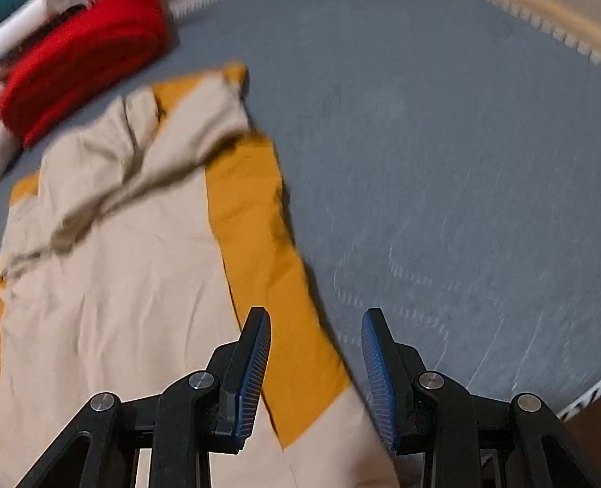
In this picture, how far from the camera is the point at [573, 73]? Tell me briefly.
About 36.0 centimeters from the camera.

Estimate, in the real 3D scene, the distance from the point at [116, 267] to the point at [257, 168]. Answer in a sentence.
I get 20.9 centimeters.

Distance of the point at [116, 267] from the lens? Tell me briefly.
Approximately 35.6 centimeters.

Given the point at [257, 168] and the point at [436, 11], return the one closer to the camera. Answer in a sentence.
The nearer one is the point at [257, 168].

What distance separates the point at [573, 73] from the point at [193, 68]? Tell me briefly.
Estimated: 77.4 centimeters.

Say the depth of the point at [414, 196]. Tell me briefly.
32.3 centimeters from the camera.

